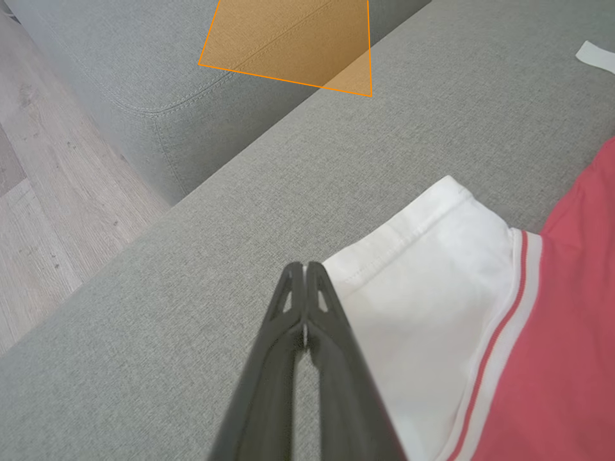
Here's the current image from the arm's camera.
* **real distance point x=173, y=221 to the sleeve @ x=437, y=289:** 20.9 cm
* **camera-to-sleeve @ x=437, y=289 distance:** 17.0 cm
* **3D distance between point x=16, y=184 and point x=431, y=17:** 105.6 cm
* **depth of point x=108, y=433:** 17.9 cm
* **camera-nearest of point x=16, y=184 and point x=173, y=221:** point x=173, y=221
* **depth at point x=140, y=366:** 19.6 cm
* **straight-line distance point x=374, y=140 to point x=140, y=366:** 23.2 cm
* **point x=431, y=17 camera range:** 33.1 cm
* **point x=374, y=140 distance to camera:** 24.8 cm
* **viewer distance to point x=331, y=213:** 22.2 cm
